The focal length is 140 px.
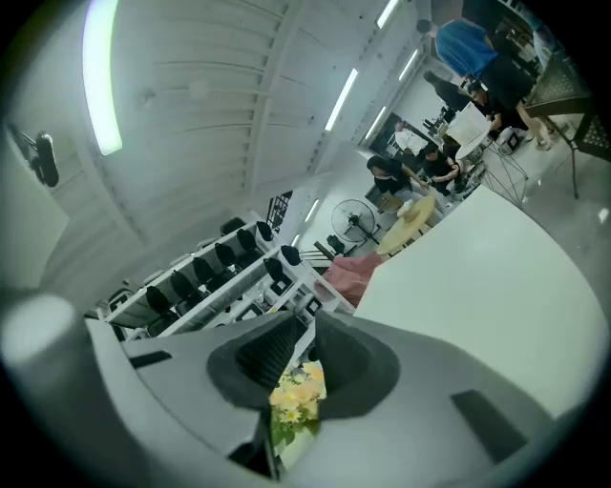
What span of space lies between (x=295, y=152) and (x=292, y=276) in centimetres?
268.4

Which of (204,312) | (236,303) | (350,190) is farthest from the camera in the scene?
(350,190)

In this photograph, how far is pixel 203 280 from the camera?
1100 mm

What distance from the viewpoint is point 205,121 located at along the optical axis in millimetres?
1159

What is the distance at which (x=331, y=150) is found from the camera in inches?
138.12

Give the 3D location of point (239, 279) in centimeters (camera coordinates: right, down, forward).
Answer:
(-58.4, 34.5, 120.2)

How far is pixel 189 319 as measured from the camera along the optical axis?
0.91m

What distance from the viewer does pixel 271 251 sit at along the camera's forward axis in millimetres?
1504

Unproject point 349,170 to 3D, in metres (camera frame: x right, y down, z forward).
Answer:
(1.391, -2.181, 4.025)

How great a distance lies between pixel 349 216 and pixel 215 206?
7.676 ft

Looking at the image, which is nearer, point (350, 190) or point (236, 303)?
point (236, 303)

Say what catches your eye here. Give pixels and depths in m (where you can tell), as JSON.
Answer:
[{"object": "shelves", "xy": [221, 269], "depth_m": 1.291}, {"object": "flowers", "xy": [298, 386]}]

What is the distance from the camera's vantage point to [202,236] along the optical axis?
212.7 cm

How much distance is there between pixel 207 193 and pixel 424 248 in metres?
2.59

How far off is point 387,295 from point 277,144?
111.00 inches

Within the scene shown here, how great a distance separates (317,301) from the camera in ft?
5.39

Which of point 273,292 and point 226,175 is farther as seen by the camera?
point 226,175

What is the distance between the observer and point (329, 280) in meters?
2.00
